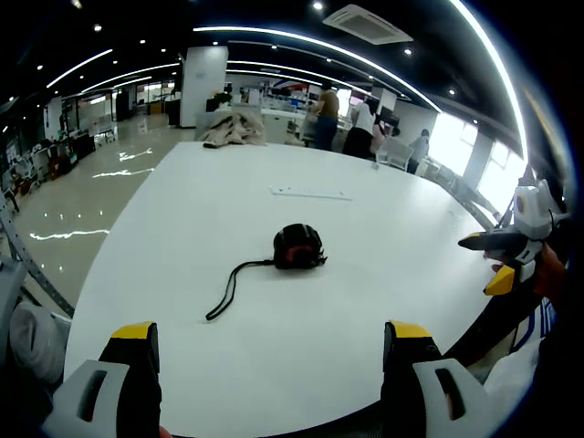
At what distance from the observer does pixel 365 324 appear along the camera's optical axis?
29.5 centimetres

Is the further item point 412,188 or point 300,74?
point 300,74

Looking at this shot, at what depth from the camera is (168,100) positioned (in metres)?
4.151

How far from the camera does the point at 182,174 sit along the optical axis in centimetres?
60.6

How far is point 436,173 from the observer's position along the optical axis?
3674 millimetres

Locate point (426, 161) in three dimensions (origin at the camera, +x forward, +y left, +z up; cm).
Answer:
(364.4, -376.5, 178.9)

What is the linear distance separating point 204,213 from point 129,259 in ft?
0.732

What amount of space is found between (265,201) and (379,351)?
18.32 inches

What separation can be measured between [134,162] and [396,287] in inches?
144.32

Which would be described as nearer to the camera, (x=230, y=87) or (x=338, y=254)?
(x=338, y=254)

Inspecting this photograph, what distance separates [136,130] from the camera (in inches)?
142.99

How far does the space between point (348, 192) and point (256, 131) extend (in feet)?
2.185

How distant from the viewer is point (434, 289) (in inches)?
14.80

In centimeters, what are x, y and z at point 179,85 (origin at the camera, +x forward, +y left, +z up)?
(390.9, 296.2, 433.5)

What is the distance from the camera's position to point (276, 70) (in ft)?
16.275

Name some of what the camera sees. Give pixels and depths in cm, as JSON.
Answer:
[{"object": "tape measure", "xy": [298, 247], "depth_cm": 33.2}]

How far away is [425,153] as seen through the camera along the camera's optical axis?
320.9cm

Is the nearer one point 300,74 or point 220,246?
point 220,246
